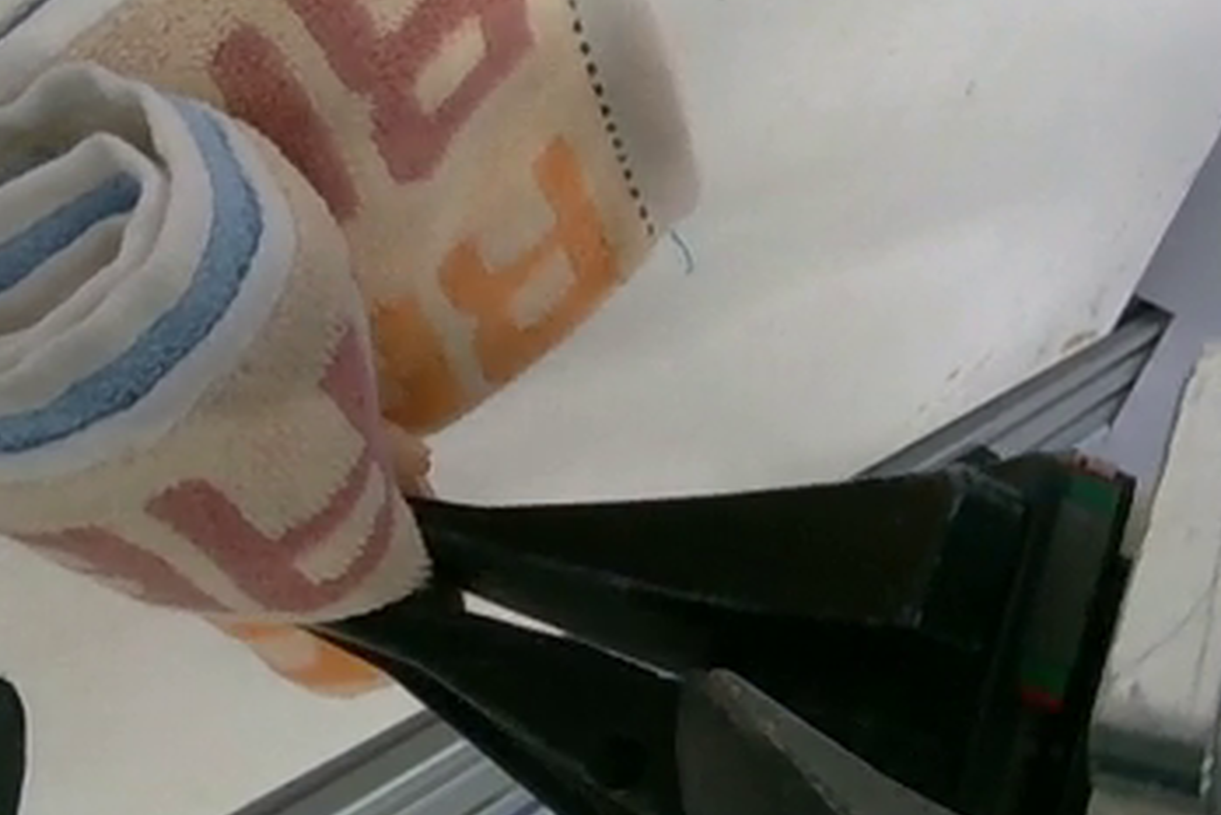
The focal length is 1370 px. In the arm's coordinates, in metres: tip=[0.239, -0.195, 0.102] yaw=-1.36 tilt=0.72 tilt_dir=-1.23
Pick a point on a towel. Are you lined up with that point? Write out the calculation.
Towel: at (183, 299)
Spot straight below the gripper: (166, 504)
Error right in the picture ≈ 0.007 m
Error up in the picture ≈ 0.028 m
Picture right, in the arm's axes = (cos(yaw), sin(yaw)) = (cos(-1.36), sin(-1.36)) = (0.209, -0.978)
Picture up, in the arm's axes = (-sin(yaw), cos(yaw)) = (0.978, 0.209)
Move = error right * picture right + error up * picture up = 0.007 * (0.209, -0.978) + 0.028 * (0.978, 0.209) = (0.029, -0.001) m
Target = tip + move = (0.239, -0.195) + (0.029, -0.001) = (0.268, -0.196) m
Length of the move = sqrt(0.029^2 + (-0.001)^2) = 0.029 m
Lined up (within 0.02 m)? 0.029 >= 0.02, so no
